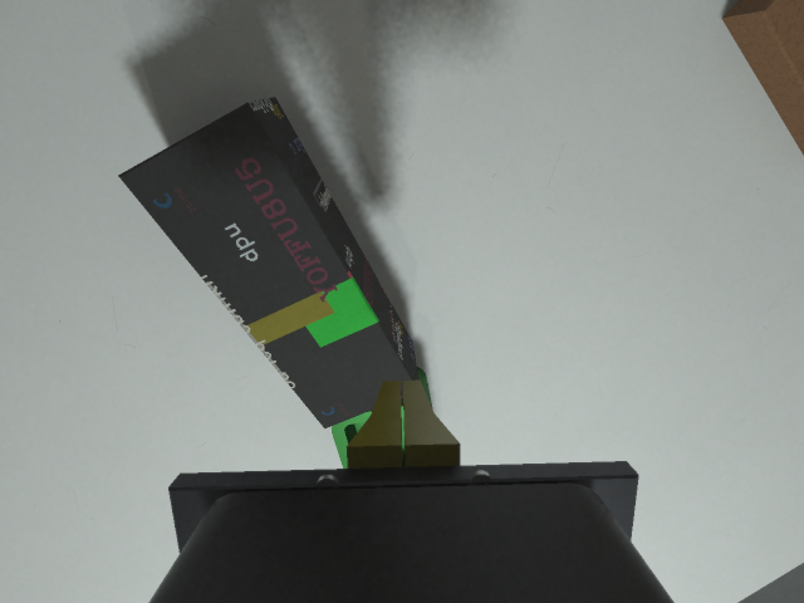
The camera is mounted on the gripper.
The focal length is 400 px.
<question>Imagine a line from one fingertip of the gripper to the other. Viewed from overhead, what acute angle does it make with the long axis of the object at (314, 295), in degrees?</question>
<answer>66°</answer>
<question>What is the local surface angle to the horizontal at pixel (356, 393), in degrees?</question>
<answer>0°</answer>
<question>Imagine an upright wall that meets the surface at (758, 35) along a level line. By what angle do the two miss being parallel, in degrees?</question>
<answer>0°</answer>
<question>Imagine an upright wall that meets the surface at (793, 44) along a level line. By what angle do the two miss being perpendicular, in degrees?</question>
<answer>0°</answer>
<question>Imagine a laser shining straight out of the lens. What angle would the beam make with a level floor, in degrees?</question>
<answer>61°</answer>
